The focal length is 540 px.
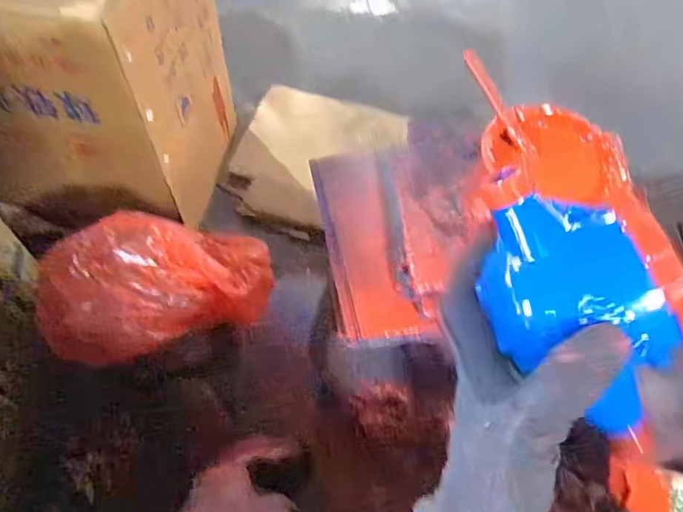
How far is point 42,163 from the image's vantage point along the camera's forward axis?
80.9cm

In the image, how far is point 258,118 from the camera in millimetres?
1073

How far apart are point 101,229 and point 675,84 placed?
1.244 meters

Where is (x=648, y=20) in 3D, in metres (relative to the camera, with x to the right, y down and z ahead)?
(0.694, -0.531, 1.213)

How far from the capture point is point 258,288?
2.107 ft

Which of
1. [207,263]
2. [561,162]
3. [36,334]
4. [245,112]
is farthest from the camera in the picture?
[245,112]

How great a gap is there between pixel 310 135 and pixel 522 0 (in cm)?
71.2

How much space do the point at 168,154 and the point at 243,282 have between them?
27.2 centimetres

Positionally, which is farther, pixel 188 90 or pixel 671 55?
pixel 671 55

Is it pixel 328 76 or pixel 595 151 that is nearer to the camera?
pixel 595 151

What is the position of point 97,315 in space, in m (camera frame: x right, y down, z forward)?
(-0.268, 0.065, 0.587)

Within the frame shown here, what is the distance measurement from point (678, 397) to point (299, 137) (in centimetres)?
77.5

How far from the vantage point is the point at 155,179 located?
2.631ft

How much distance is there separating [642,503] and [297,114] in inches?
34.34

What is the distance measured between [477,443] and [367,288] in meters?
0.344

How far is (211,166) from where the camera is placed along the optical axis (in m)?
0.990

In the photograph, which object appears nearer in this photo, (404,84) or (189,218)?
(189,218)

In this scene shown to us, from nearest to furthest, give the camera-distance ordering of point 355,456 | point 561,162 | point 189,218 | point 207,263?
point 561,162 → point 207,263 → point 355,456 → point 189,218

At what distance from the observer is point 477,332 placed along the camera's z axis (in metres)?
0.273

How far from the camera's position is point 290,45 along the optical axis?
46.95 inches

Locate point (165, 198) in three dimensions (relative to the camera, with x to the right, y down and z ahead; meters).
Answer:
(-0.277, -0.089, 0.839)

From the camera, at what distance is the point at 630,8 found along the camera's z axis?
1.226m

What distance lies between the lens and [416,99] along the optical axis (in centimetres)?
115.7
